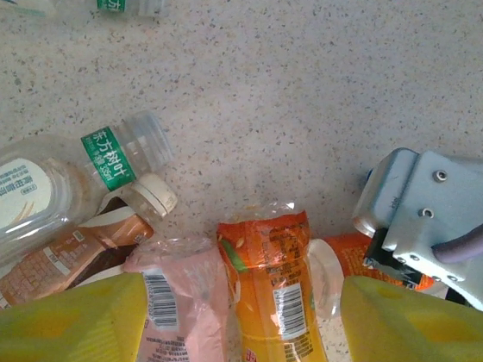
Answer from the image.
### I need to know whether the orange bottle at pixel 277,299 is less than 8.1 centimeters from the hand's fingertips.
no

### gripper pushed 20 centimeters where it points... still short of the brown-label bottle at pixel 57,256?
no

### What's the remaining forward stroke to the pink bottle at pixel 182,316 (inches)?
approximately 2.4 inches

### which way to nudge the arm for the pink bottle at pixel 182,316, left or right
left

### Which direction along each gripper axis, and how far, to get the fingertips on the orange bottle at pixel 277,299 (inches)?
0.9 inches to the right / 3.7 inches down / 3.2 inches forward

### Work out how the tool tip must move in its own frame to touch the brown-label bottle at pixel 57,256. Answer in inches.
4.2 inches to the left / 2.3 inches down / 3.1 inches forward

